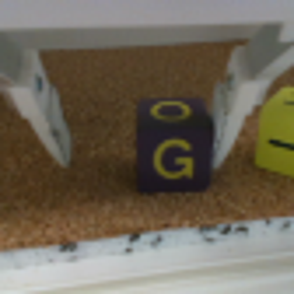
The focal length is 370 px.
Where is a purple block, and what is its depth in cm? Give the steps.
Location: (176, 138)
Edge pixels: (175, 99), (175, 190)
Size in pixels = 190 - 99 = 91 px
True size: about 4.5 cm
Distance = focal length * true size / size in pixels = 370 * 4.5 / 91 = 18.3 cm
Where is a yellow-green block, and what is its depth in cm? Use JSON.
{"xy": [274, 152], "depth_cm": 19.3}
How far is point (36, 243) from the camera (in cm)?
15.9
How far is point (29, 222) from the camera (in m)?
0.169
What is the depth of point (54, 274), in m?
0.163
